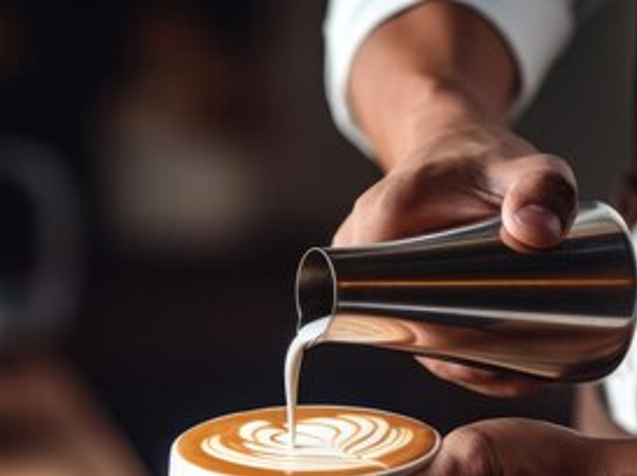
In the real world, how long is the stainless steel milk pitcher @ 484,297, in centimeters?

13.0 centimetres

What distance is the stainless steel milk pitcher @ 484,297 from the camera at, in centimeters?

103.2 centimetres

